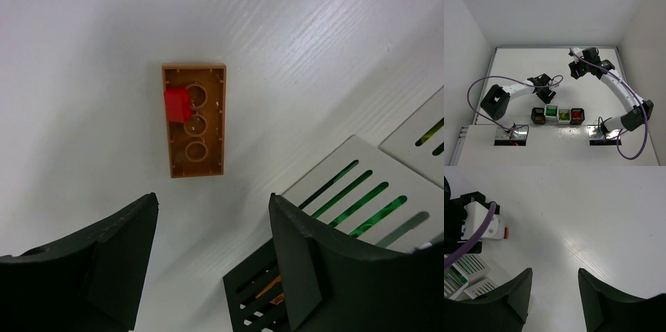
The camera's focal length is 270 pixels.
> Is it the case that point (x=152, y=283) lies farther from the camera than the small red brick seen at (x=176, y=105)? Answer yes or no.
Yes
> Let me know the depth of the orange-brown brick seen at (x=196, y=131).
The depth is 153 millimetres.
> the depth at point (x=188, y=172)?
Roughly 163 millimetres.
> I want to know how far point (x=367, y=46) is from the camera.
Depth: 154 millimetres.
